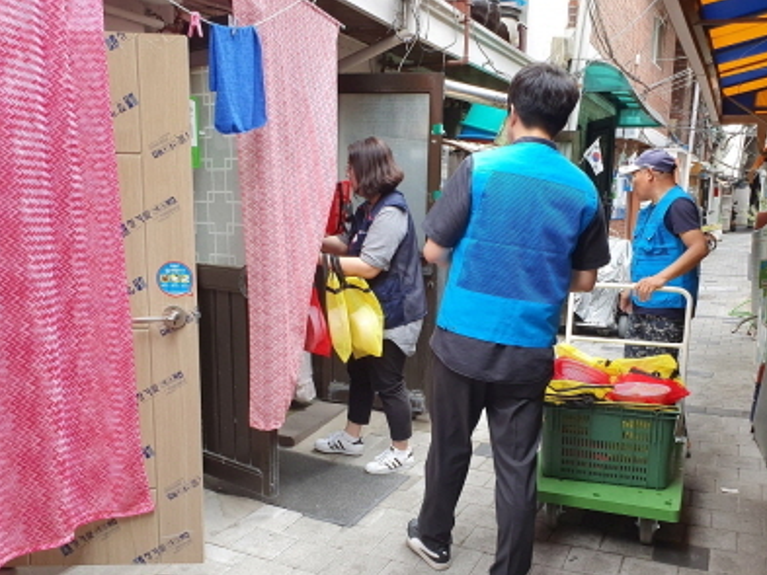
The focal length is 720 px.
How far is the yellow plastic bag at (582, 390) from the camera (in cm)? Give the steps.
Endpoints: (545, 390), (608, 394)
True size ≈ 32.7 cm
Apparent size = √((608 − 545)² + (394 − 390)²) = 63 px
Distance from the camera = focal length × true size / apparent size = 720 × 32.7 / 63 = 373.7 cm
